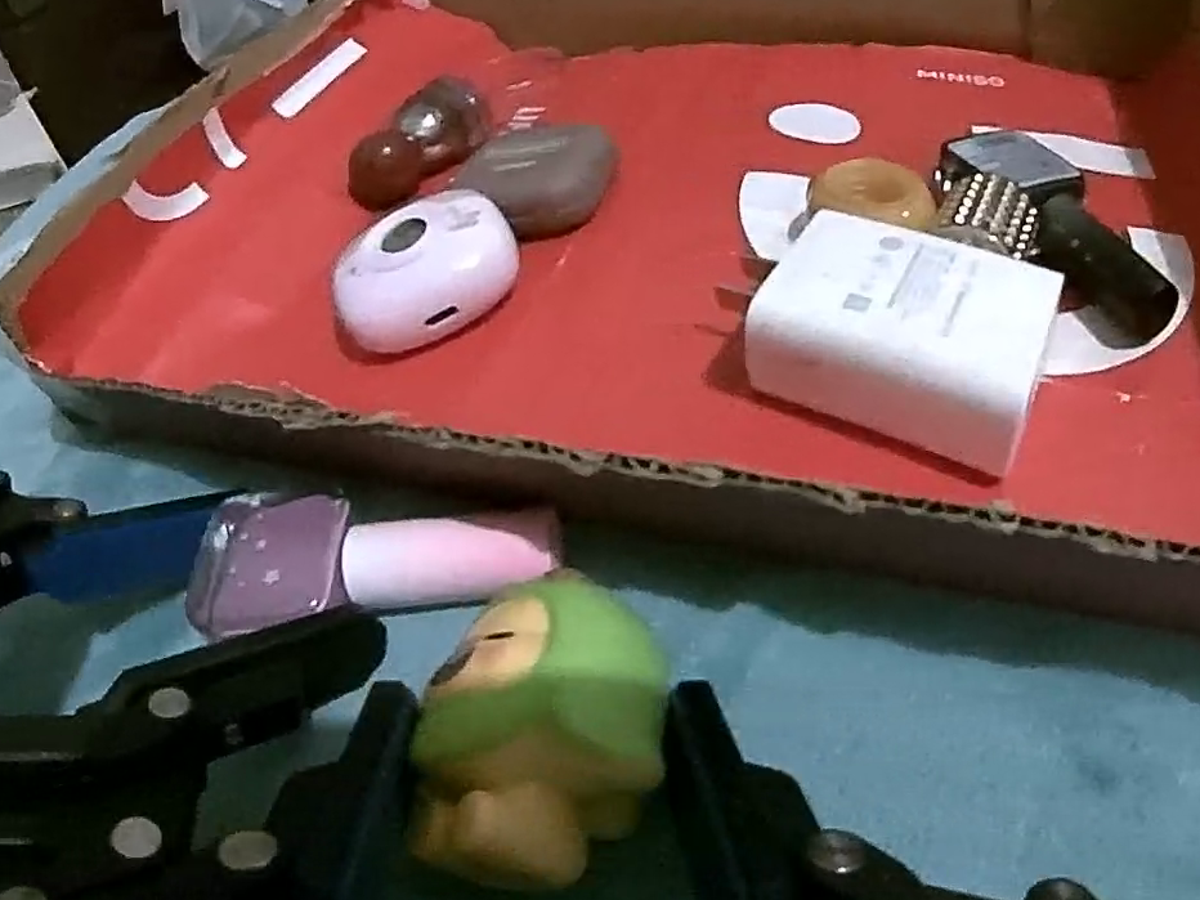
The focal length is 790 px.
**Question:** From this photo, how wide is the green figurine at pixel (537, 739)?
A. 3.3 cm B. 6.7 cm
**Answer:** A.

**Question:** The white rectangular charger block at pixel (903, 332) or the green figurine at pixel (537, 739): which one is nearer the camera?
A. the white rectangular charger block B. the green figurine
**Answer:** B.

